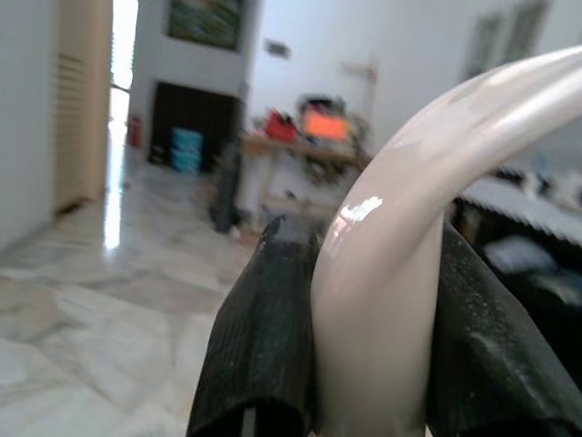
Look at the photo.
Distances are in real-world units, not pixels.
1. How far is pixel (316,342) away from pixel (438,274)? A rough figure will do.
1 in.
